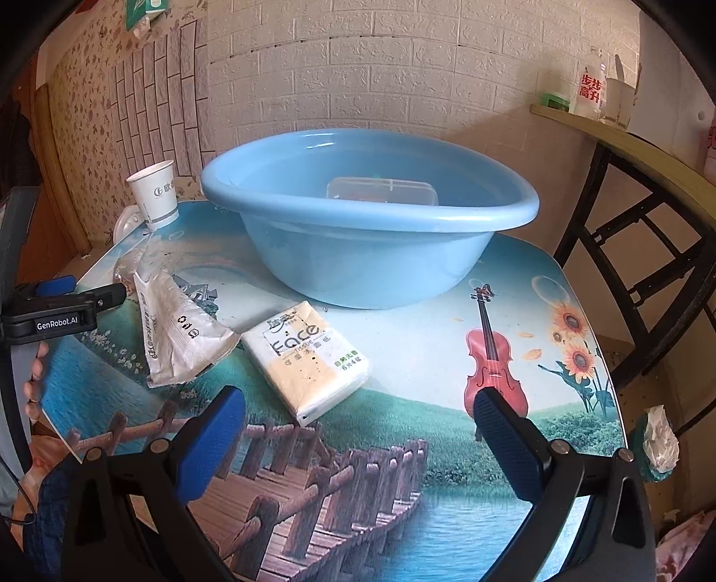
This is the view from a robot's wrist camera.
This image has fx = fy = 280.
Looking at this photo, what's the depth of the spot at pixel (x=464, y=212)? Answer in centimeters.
Somewhere near 10.3 cm.
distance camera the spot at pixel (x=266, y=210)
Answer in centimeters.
Roughly 10.4 cm.
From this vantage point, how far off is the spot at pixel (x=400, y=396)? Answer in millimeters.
147 mm or so.
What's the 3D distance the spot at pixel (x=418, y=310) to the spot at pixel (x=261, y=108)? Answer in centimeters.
Roughly 73.0 cm in a straight line.
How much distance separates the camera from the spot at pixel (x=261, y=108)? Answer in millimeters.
That's 569 mm.
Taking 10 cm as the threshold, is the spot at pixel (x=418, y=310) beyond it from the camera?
Yep.
